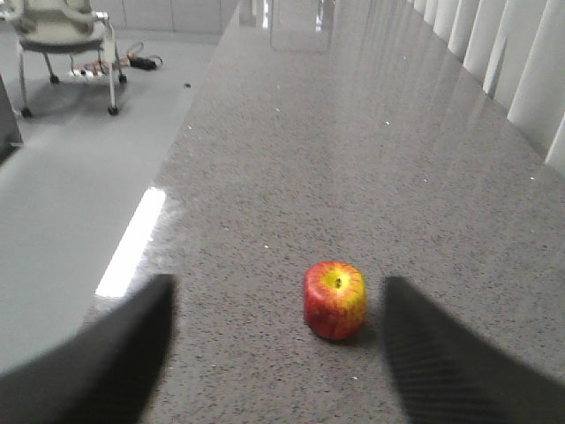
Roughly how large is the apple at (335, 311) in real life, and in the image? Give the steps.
True size ≈ 7.7 cm
Edges: (335, 261), (335, 339)
Apparent size = 339 − 261 = 78 px
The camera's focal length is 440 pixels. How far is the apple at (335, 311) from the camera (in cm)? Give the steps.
Distance from the camera = focal length × true size / apparent size = 440 × 7.7 / 78 = 43.4 cm
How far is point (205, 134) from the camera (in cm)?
80.4
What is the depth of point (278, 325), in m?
0.463
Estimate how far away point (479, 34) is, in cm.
110.6
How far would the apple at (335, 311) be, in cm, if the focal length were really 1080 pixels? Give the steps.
Distance from the camera = focal length × true size / apparent size = 1080 × 7.7 / 78 = 106.6 cm
